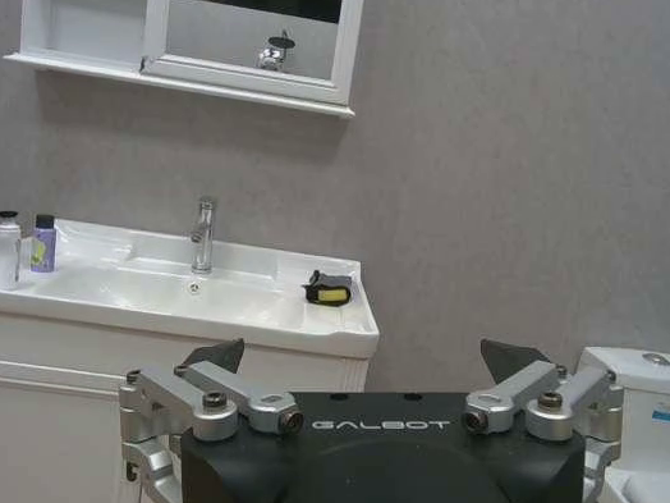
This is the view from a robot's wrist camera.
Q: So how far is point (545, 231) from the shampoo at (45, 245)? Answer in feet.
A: The distance from point (545, 231) to the shampoo at (45, 245) is 4.1 ft.
